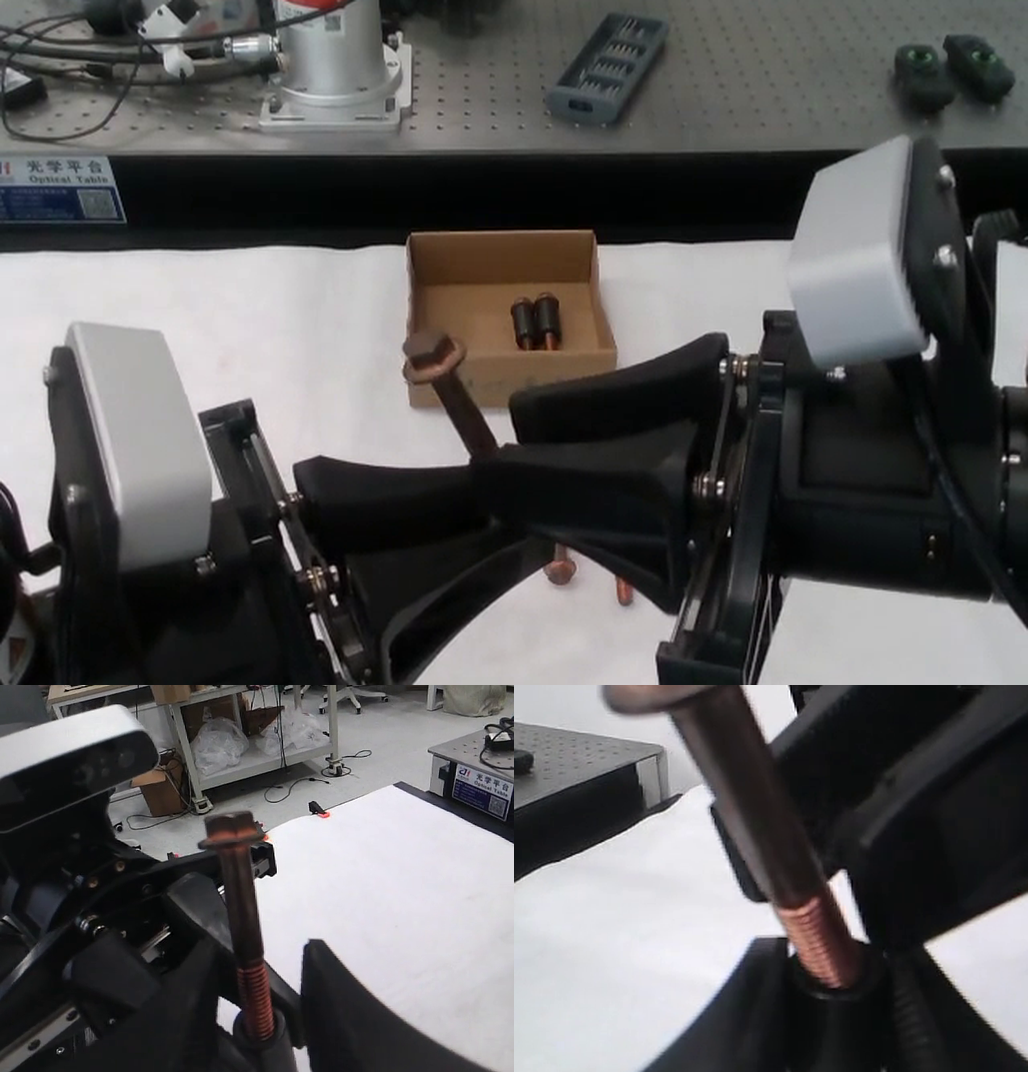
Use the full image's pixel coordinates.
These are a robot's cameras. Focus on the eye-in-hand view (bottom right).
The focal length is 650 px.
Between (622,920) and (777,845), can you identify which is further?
(622,920)

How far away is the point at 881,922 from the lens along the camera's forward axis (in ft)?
0.39

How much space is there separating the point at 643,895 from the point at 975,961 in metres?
0.32

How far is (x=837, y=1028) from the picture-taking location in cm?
10.4

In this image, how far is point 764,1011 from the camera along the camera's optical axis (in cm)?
9.3

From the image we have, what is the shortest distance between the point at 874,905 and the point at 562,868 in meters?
0.63

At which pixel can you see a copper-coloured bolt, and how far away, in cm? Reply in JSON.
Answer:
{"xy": [744, 786], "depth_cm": 7.8}

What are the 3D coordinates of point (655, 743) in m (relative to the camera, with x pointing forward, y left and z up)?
(0.905, 0.158, 0.185)

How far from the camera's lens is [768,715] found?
79.7 cm

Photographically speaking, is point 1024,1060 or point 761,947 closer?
point 1024,1060

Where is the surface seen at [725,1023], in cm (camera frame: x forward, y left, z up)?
(8.9, 0.6, -1.9)

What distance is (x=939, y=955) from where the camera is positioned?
559mm

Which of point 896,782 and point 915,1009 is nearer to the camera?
point 915,1009

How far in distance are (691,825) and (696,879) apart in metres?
0.13

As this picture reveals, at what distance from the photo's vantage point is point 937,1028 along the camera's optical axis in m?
0.09

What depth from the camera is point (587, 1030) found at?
0.51 meters

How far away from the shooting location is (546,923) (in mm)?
628
